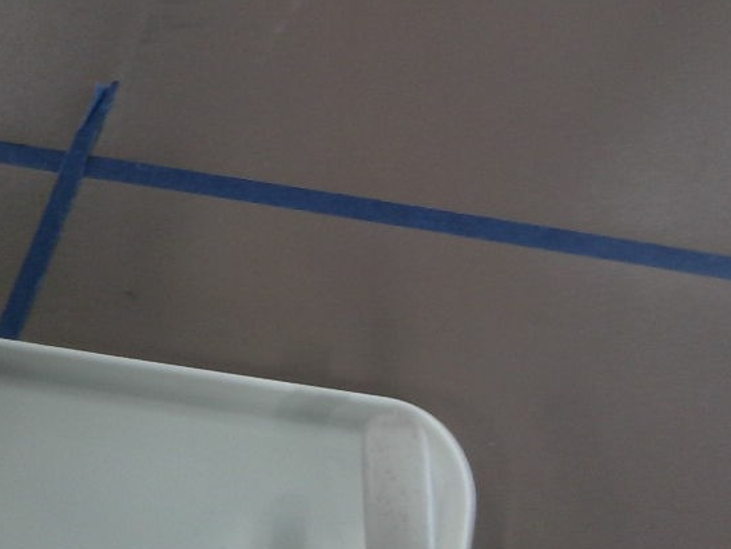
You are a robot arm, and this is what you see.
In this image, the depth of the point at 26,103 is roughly 28.1 centimeters.
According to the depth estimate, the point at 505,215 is 26.2 centimeters from the camera.
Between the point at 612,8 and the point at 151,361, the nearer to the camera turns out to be the point at 151,361.
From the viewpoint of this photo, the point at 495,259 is 25.5 centimeters away.
